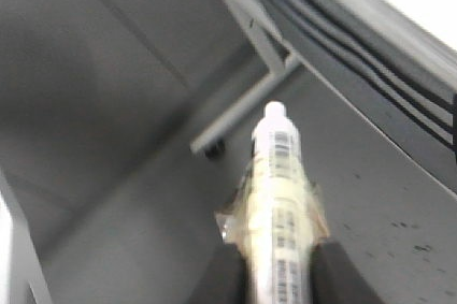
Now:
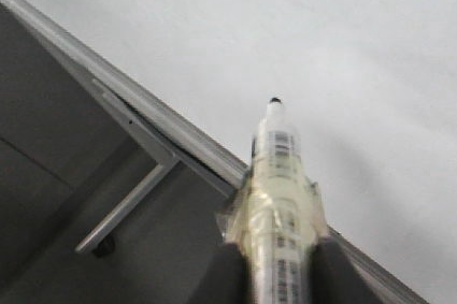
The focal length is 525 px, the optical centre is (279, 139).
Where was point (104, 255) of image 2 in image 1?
[215, 157]
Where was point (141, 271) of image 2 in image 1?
hidden
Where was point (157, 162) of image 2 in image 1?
[269, 70]
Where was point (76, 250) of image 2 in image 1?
[191, 148]
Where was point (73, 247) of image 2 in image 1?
[188, 144]
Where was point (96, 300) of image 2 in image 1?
[205, 195]
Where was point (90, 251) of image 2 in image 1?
[203, 151]
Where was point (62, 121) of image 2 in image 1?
[186, 21]
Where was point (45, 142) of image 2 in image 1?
[170, 40]
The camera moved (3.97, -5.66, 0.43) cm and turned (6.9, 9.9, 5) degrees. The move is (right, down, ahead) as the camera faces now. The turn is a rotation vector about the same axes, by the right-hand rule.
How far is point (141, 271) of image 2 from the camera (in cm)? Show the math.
Match in image 1: hidden, so can't triangulate
Estimated depth ≈ 124.5 cm
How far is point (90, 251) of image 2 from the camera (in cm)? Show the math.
Match in image 1: (203, 151)
Lens distortion: small
Corrected for the turn = (203, 151) rotated by (-6.9, -9.9, -5) degrees = (110, 228)
Disparity in y = 228 − 251 = -23 px
Pixels from centre = 228 − 139 = 89 px
Depth = (focal length × move down − pixels from centre × move ahead) ÷ disparity = (525 × (-5.66) − 89 × 0.43) ÷ (-23) = (-2971.5 − 38.27) ÷ (-23) = -3009.77 ÷ (-23) = 130.9 cm
